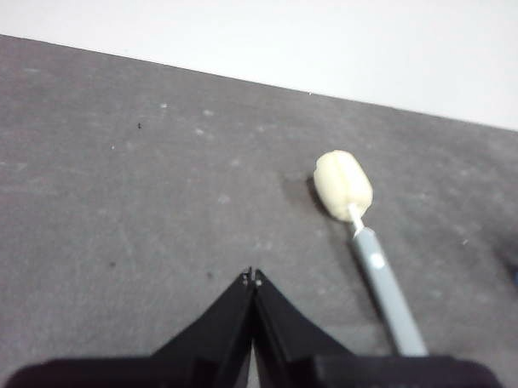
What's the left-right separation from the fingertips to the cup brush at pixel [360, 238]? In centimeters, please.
Right: 10.1 centimeters.
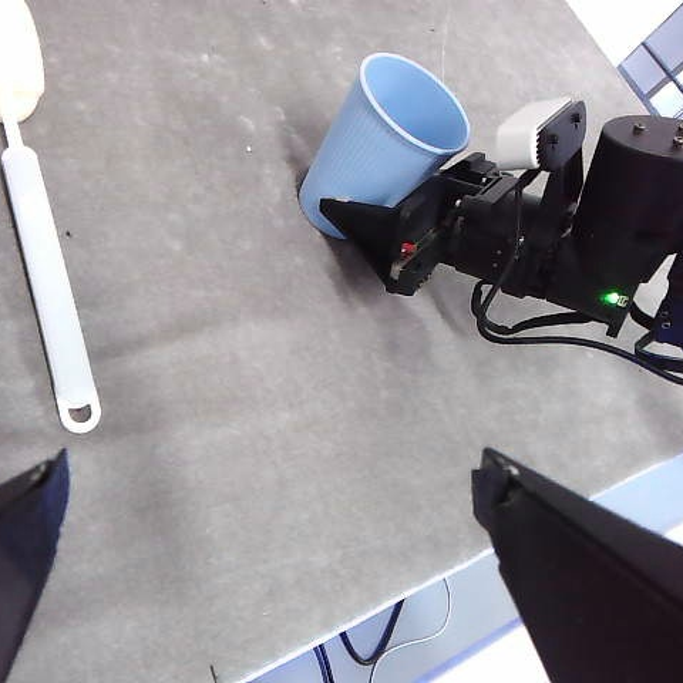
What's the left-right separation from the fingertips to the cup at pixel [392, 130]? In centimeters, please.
Right: 6.5 centimeters.
